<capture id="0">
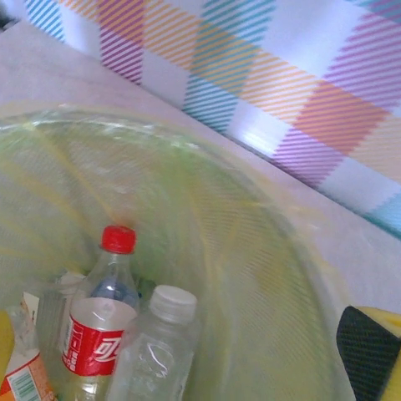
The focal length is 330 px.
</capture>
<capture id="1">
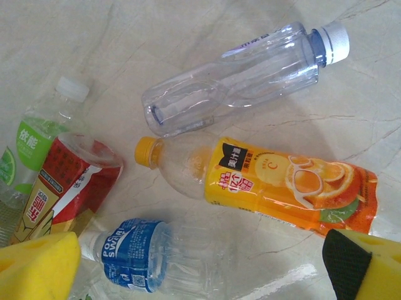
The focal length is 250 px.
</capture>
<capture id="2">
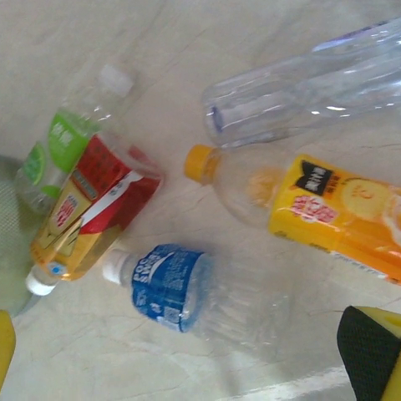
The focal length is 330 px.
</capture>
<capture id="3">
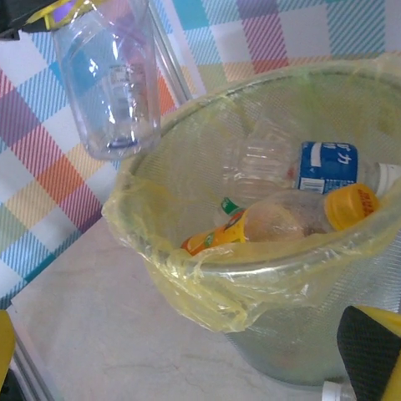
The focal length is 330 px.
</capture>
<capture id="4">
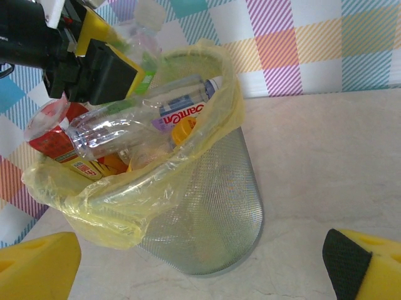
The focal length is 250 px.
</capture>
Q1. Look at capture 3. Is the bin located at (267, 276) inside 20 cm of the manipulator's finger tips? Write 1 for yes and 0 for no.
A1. 1

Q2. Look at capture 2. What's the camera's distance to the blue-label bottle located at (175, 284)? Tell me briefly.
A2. 25 cm.

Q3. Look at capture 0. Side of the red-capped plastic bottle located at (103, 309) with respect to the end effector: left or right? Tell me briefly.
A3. From what I can see, left.

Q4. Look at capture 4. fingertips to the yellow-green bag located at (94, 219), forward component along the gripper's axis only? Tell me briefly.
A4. Approximately 10 cm.

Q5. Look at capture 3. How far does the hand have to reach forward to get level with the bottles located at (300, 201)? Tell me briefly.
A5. Roughly 15 cm.

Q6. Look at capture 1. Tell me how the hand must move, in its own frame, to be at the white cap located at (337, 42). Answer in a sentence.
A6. The fingertips need to go 11 cm to the right, 6 cm up and 14 cm forward.

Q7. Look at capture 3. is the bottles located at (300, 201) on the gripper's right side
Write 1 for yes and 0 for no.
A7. 1

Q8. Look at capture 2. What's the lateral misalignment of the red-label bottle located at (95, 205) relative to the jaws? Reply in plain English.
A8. Roughly 7 cm to the left for the red-label bottle located at (95, 205).

